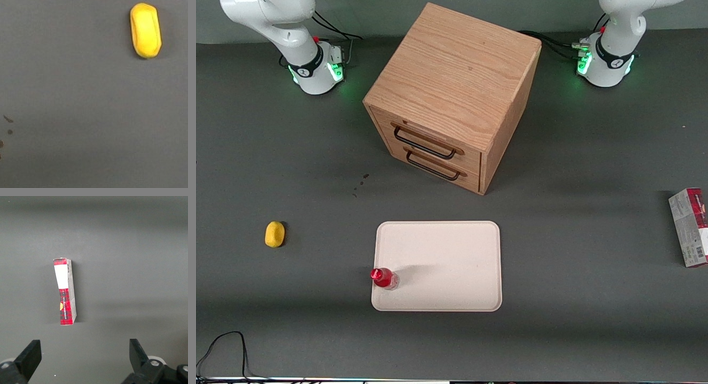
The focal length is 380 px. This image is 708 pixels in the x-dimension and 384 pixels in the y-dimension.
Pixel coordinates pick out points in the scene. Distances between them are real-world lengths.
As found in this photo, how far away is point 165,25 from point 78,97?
18.1 centimetres

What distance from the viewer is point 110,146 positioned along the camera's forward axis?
0.631 m

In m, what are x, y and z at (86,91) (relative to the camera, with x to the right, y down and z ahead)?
(-0.012, -0.006, 0.613)

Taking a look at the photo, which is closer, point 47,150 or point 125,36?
point 125,36

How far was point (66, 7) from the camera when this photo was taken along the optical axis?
0.585m

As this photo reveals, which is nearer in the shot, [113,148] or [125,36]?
[125,36]

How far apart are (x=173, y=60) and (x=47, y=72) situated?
0.202 meters

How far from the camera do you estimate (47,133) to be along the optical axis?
63.5 cm

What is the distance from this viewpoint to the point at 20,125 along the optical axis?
0.636m

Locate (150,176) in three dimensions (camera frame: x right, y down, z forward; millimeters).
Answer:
(95, 138, 637)

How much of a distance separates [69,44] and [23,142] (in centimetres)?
18.3

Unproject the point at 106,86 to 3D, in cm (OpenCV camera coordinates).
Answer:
(2.1, -1.3, 60.9)

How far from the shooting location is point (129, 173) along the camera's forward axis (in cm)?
63.9

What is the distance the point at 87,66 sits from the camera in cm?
60.4

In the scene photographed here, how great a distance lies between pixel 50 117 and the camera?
62.8 cm

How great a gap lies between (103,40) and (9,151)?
9.65 inches

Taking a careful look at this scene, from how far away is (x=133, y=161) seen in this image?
0.634m

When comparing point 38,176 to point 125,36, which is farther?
point 38,176

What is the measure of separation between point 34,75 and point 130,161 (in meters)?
0.213

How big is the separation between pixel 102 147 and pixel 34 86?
151mm

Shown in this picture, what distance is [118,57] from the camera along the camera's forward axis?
59.6 centimetres
